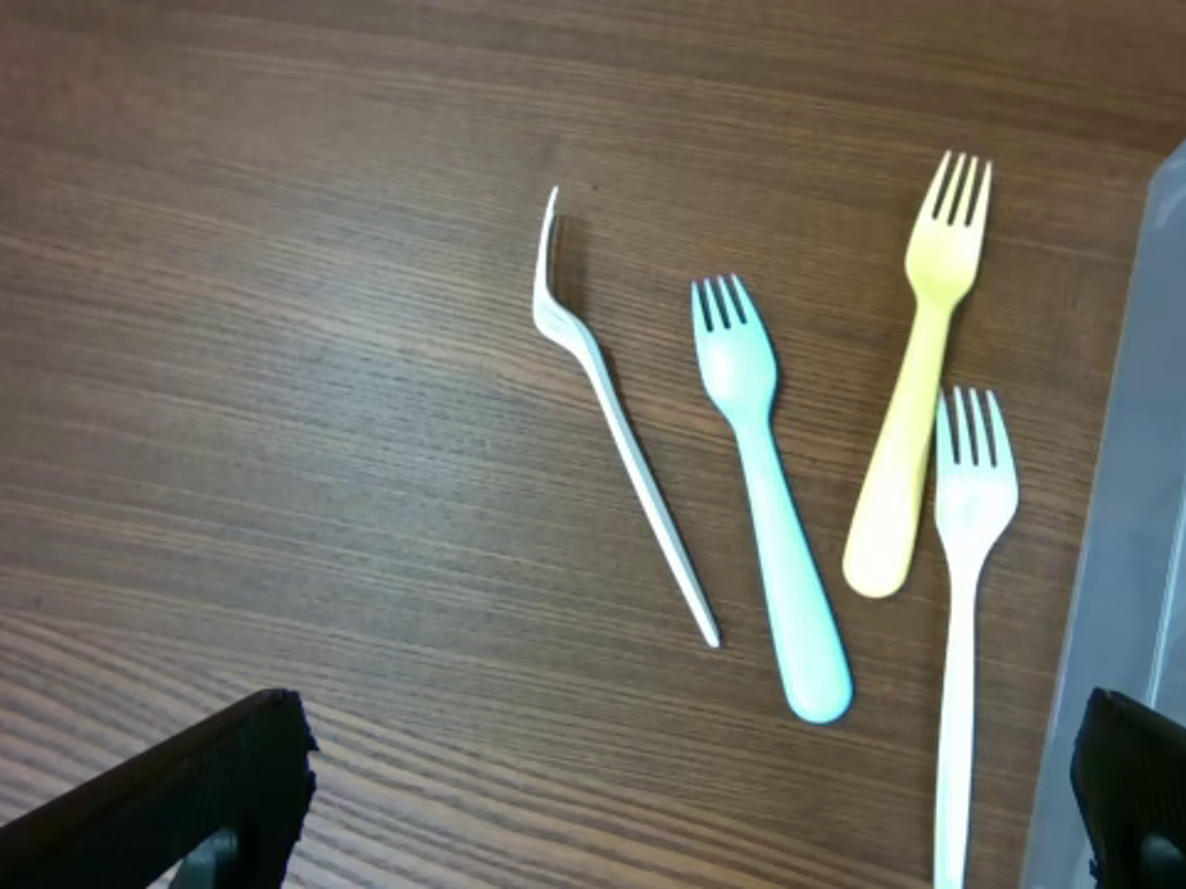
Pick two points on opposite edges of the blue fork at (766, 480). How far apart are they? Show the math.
Real size ≈ 15.6 cm
Endpoints: (716, 280), (827, 721)
Size in pixels = √((827 − 716)² + (721 − 280)²) = 455 px
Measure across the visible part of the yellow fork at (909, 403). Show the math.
Real size ≈ 16.6 cm
Endpoints: (865, 595), (966, 157)
Size in pixels = √((966 − 865)² + (595 − 157)²) = 449 px
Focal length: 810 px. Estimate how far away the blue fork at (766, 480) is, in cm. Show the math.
Depth = focal length × real size ÷ size in pixels = 810 × 15.6 ÷ 455 = 27.8 cm
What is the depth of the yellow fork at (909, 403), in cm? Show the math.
Depth = focal length × real size ÷ size in pixels = 810 × 16.6 ÷ 449 = 29.9 cm
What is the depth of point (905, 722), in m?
0.265
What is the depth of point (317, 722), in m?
0.268
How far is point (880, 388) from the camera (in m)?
0.284
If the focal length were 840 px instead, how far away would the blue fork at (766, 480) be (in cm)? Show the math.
Depth = focal length × real size ÷ size in pixels = 840 × 15.6 ÷ 455 = 28.8 cm
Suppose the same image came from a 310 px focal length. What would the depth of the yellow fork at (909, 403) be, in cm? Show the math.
Depth = focal length × real size ÷ size in pixels = 310 × 16.6 ÷ 449 = 11.5 cm
